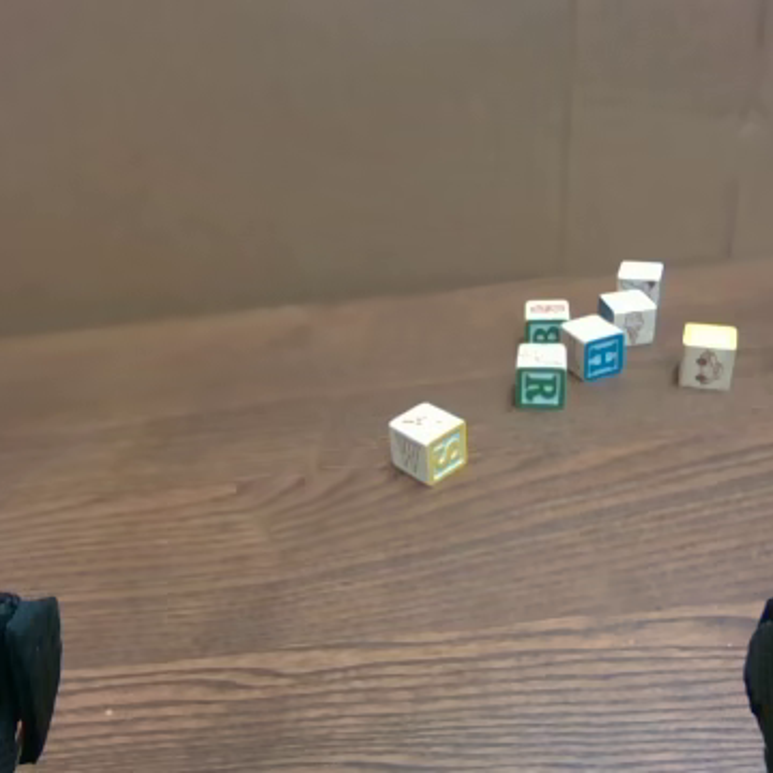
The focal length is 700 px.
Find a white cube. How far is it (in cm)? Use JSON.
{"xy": [428, 432], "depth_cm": 37.8}
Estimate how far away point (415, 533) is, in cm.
35.5
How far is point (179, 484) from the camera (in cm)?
41.1
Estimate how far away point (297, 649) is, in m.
0.301
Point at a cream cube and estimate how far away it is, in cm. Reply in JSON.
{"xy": [709, 340], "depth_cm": 43.1}
